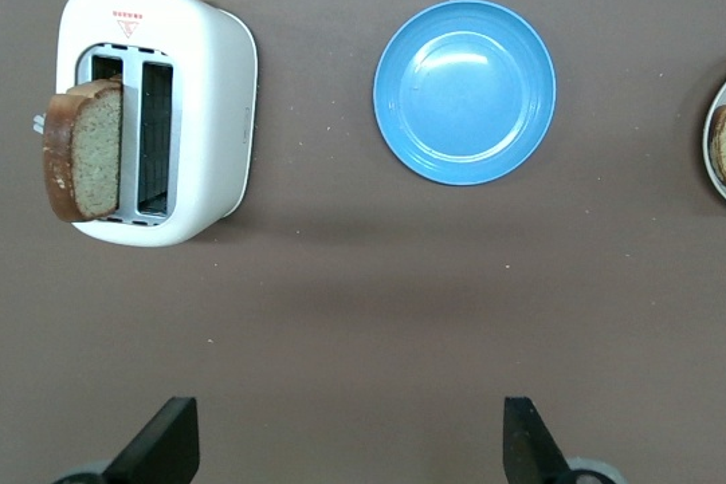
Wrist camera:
Prompt: Estimate the sideways and vertical offset of the toaster at <183, 52> from the gripper's line of sight. Use inches. Return JSON. Positive means left and down.
Response: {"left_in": 6.1, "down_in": -6.7}

Prompt: Project the fingertip-to-bread slice at <83, 115> vector onto the approach axis: how long is it? Use inches. Return JSON.
Response: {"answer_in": 8.8}

Prompt: Looking at the image, is the bread slice at <83, 115> situated on the gripper's left or right? Return JSON.
Response: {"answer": "left"}

Prompt: In gripper-forward terms, how far away is the toaster at <183, 52> from the tips? Use inches. Return JSON.
Response: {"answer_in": 10.8}

